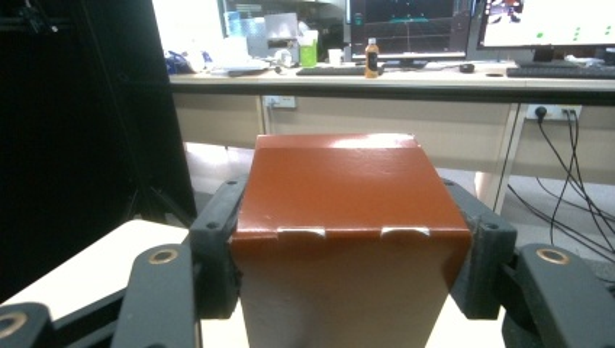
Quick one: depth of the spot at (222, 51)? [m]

2.15 m.

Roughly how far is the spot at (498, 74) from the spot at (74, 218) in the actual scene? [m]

1.81 m.

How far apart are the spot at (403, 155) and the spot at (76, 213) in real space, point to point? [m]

1.50 m.

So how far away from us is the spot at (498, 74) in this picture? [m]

1.31 m.

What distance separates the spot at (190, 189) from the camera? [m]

1.50 m.

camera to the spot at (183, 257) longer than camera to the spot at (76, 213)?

No.

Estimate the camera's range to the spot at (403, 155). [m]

0.10 m.

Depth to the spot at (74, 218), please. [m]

1.24 m.

